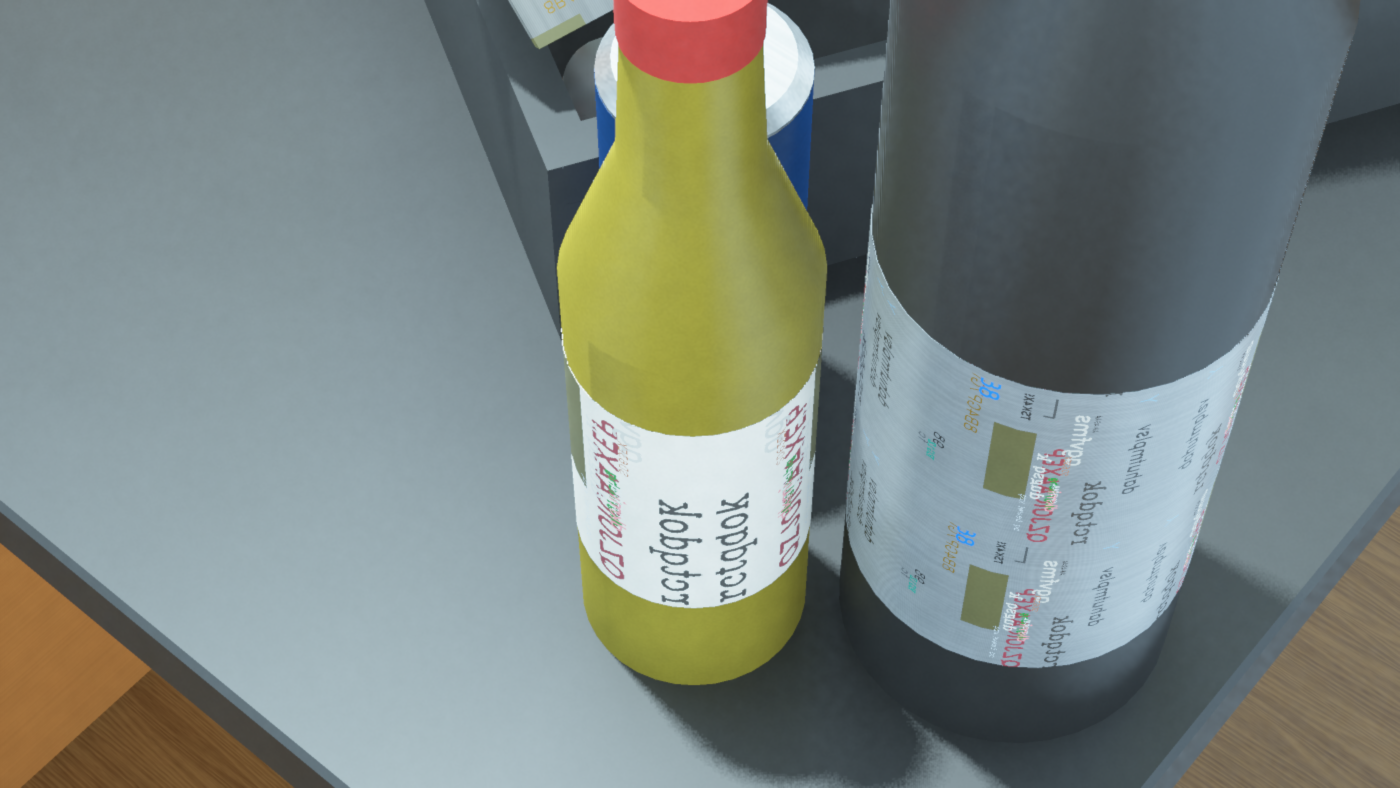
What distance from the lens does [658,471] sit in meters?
0.556

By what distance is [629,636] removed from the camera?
24.63 inches

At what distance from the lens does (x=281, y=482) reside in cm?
67.3

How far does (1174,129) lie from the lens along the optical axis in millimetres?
436

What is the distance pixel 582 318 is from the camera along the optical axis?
52.9cm

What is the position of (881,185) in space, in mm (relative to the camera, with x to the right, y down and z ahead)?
(38, -43, 504)

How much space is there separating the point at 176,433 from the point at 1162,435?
295mm

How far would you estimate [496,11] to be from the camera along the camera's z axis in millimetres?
673

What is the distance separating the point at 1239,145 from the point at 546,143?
24.7cm

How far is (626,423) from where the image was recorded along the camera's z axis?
1.787 ft

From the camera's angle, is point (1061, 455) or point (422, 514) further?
point (422, 514)

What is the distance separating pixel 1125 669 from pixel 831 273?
162 mm

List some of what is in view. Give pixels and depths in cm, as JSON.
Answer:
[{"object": "bottle", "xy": [692, 354], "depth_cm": 52.0}]

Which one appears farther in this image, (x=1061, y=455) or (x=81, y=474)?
(x=81, y=474)

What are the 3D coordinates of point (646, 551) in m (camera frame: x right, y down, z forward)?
(-0.013, 0.038, 0.586)

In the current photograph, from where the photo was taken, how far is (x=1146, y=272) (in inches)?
18.41

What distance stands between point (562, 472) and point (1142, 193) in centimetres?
26.3

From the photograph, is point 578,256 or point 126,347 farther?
point 126,347
